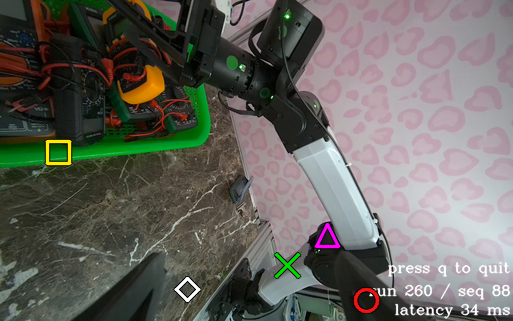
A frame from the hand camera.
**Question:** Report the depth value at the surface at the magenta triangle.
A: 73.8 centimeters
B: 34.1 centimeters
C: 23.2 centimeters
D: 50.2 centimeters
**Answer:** B

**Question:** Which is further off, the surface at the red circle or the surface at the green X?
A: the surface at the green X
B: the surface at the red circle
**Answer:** A

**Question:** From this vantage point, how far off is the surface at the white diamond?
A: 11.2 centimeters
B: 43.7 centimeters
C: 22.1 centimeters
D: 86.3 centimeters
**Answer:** B

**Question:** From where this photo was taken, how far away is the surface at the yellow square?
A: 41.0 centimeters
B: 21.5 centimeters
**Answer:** B

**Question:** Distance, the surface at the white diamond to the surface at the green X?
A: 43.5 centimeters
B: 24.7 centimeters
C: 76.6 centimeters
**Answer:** B

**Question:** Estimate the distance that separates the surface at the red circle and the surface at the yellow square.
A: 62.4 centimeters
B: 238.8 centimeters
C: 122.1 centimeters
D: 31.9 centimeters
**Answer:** D

